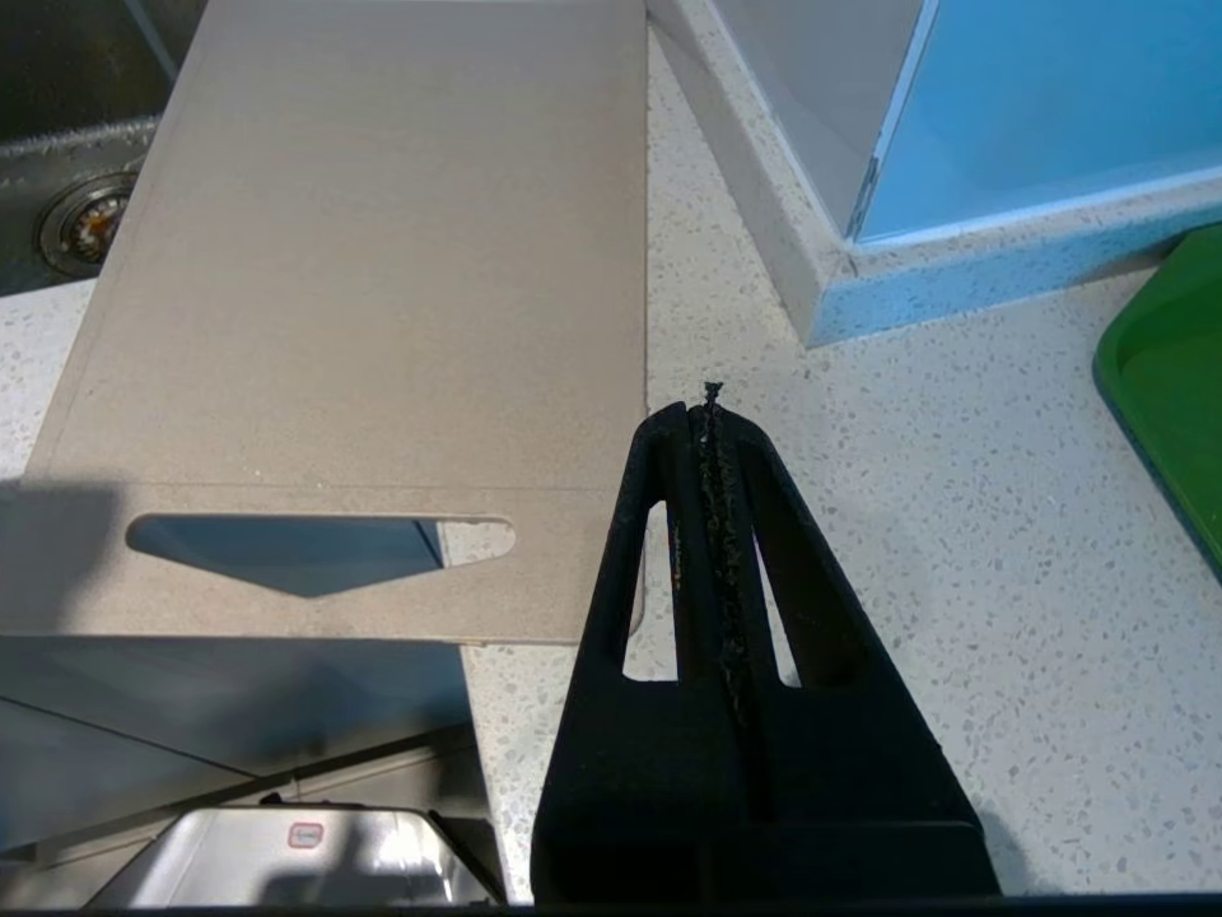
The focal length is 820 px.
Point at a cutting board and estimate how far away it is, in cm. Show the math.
Location: (359, 352)
Edge pixels: (89, 314), (645, 322)
Size in pixels = sqrt((645 - 89)^2 + (322 - 314)^2) = 556 px
True size: about 25.2 cm
Distance from the camera = focal length * true size / size in pixels = 820 * 25.2 / 556 = 37.2 cm
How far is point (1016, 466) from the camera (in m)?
0.33
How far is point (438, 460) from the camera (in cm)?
33.0
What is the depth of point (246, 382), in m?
0.35
